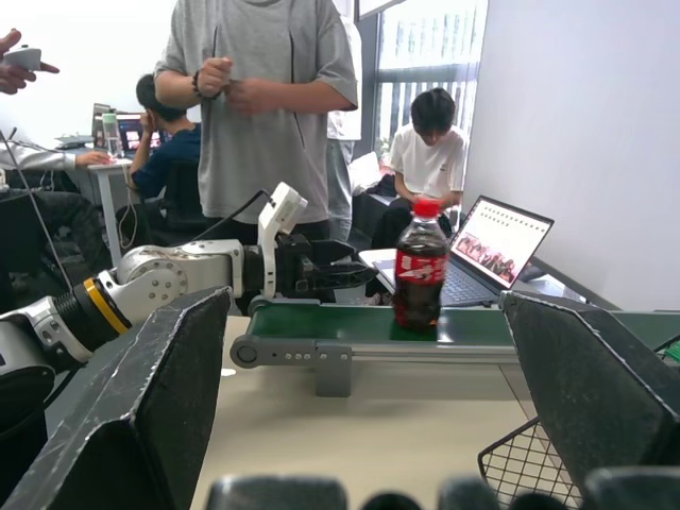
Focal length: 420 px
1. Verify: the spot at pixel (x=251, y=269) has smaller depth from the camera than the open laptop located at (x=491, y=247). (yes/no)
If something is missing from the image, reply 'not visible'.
Yes
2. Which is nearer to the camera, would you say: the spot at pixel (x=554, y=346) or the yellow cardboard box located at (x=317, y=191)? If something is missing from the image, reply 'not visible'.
not visible
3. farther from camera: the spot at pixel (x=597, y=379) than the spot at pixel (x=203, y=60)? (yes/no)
No
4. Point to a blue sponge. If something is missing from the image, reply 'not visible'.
not visible
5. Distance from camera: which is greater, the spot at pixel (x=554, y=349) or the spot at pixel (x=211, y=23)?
The spot at pixel (x=211, y=23)
